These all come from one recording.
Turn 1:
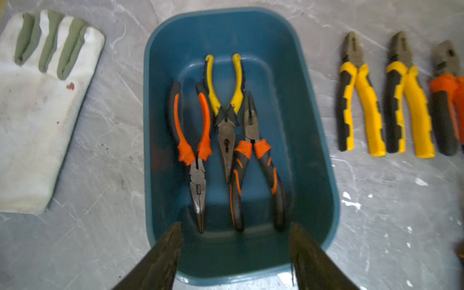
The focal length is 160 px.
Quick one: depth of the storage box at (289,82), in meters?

0.193

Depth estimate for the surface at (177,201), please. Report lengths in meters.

0.184

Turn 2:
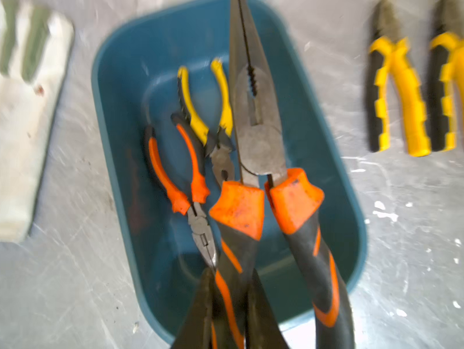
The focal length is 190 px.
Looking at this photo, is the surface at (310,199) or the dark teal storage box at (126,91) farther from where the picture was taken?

dark teal storage box at (126,91)

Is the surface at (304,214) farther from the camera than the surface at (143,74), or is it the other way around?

surface at (143,74)

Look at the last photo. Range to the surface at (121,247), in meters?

0.196

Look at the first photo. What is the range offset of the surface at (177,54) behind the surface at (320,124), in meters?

0.051

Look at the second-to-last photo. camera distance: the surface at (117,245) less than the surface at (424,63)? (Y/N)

Y

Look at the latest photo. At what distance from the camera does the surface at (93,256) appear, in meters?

0.194

